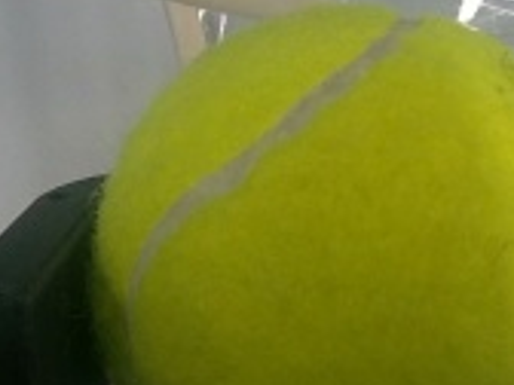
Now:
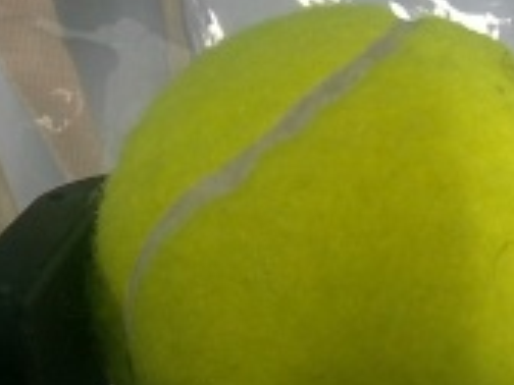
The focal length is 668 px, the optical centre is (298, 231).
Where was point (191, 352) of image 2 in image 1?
moved
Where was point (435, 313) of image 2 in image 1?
moved
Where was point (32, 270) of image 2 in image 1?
on the gripper
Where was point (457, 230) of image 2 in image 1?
moved
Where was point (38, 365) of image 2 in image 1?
on the gripper
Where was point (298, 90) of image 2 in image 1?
moved
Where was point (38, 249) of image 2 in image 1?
on the gripper
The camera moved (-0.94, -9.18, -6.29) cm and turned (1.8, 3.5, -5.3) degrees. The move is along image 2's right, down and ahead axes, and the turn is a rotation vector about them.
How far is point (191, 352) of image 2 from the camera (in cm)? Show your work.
In image 1: it moved, so can't triangulate
Depth ≈ 7.2 cm
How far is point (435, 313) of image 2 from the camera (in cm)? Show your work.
In image 1: it moved, so can't triangulate
Depth ≈ 6.9 cm
